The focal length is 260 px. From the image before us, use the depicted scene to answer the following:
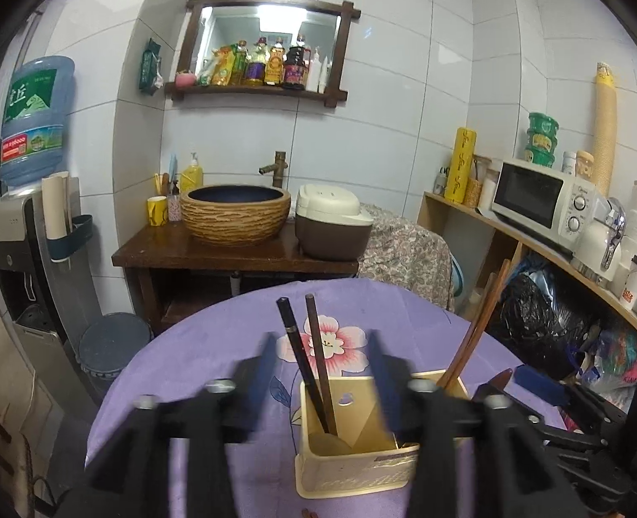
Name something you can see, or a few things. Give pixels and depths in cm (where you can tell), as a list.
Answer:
- round desk [221, 338]: 40.6 cm
- brown chopstick [319, 359]
- dark chopstick [298, 355]: 17.3 cm

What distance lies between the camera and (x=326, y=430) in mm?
186

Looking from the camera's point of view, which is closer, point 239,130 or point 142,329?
point 142,329

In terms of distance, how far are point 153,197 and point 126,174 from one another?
222mm

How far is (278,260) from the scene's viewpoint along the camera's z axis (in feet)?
2.397

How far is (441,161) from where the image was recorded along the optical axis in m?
1.185

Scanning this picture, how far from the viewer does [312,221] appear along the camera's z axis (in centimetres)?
70.4

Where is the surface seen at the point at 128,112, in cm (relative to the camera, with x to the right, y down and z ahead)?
(-62.3, -49.0, 57.4)

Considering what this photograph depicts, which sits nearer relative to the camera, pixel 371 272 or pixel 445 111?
pixel 371 272

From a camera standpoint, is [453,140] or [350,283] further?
[453,140]

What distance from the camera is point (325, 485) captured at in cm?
16.8

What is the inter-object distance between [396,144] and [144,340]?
1.312 m

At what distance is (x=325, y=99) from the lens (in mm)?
945

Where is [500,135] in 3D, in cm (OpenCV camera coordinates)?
(84.5, -59.2, 88.7)

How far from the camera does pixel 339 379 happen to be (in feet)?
0.618

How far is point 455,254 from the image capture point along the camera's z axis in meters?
1.245

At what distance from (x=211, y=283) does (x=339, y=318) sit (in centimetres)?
74.4

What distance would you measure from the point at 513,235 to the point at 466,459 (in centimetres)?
75.6
